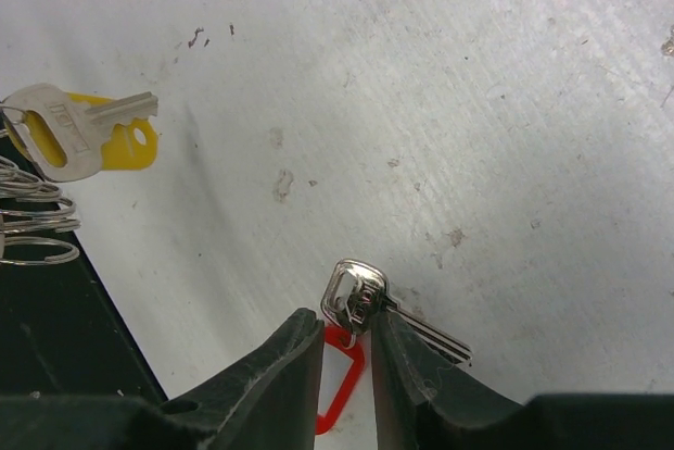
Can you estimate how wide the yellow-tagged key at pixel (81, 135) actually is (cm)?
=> 2.5
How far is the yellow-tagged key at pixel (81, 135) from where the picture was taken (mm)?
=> 141
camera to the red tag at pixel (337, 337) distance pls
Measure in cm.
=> 16.7
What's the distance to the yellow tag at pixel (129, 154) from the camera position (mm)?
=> 159
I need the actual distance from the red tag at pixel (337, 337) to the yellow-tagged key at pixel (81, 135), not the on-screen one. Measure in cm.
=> 10.3
